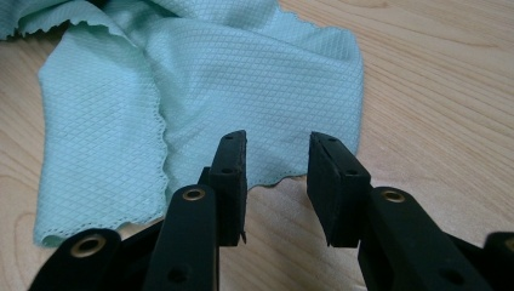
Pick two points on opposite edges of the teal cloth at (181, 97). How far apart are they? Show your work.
Real size ≈ 17.1 cm
Edge pixels: (45, 120), (362, 67)
Size in the image = √((362 - 45)² + (120 - 67)²) = 321 px
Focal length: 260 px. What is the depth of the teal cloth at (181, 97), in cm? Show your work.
Depth = focal length × real size / size in the image = 260 × 17.1 / 321 = 13.9 cm
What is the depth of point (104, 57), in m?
0.158
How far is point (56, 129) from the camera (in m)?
0.135
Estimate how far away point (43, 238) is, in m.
0.114
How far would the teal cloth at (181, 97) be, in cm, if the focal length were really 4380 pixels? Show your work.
Depth = focal length × real size / size in the image = 4380 × 17.1 / 321 = 233.3 cm
